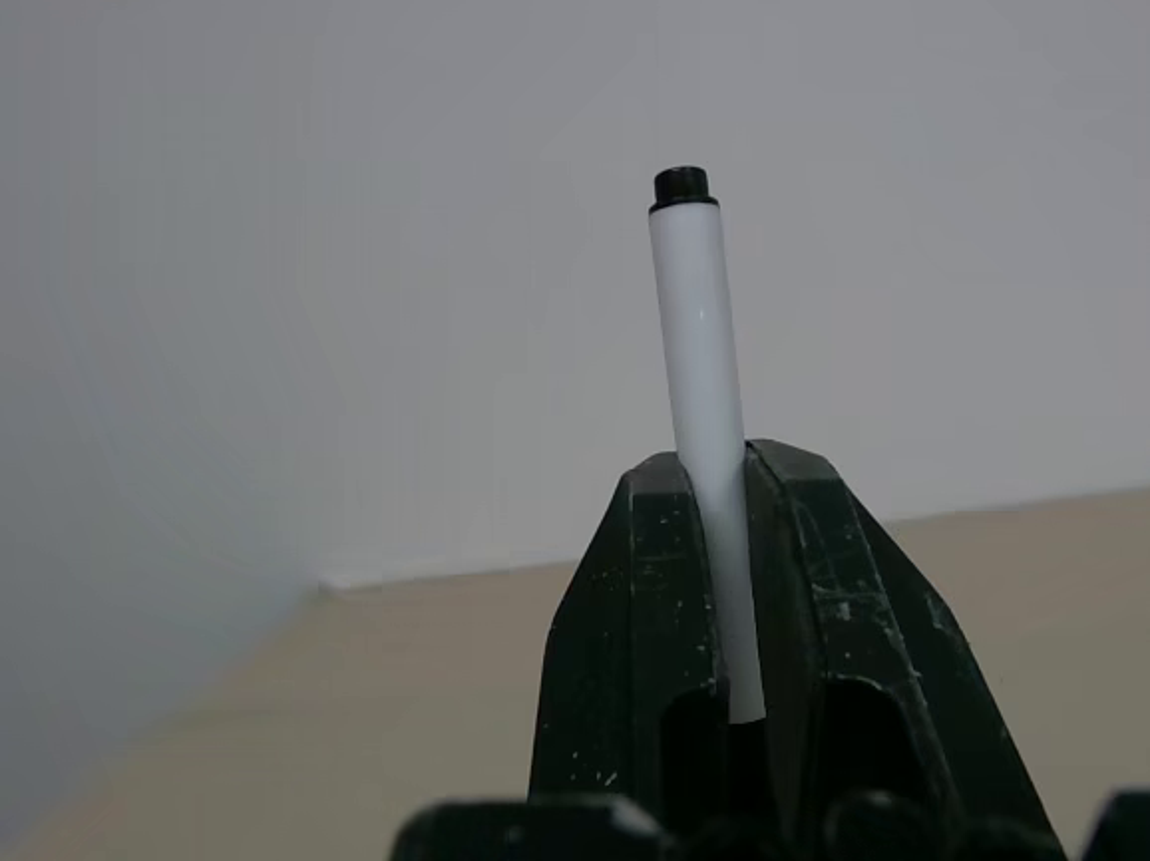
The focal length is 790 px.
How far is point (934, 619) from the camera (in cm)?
6.4
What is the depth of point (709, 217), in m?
0.092
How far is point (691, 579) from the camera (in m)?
0.068
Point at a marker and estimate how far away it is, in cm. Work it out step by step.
Position in the image: (687, 235)
Opposite edges: (679, 167), (741, 722)
Span in the image = sqrt((741 - 679)^2 + (722 - 167)^2) = 558 px
Physical span ≈ 6.4 cm
Depth = focal length * physical span / span in the image = 790 * 6.4 / 558 = 9.1 cm
